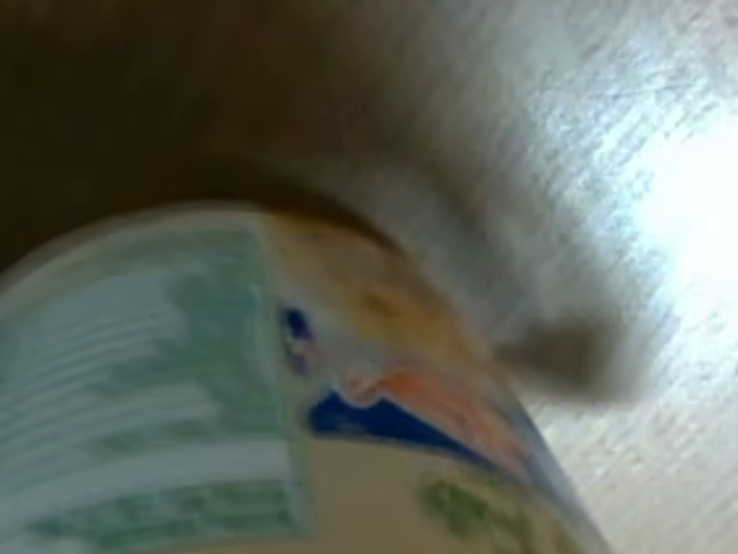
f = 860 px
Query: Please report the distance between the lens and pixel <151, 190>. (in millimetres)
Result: approx. 88 millimetres
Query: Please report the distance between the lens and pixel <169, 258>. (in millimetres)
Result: approx. 78 millimetres
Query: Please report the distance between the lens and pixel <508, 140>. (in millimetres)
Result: approx. 94 millimetres
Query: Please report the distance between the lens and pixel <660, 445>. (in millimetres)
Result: approx. 120 millimetres
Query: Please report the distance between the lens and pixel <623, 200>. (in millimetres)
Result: approx. 100 millimetres
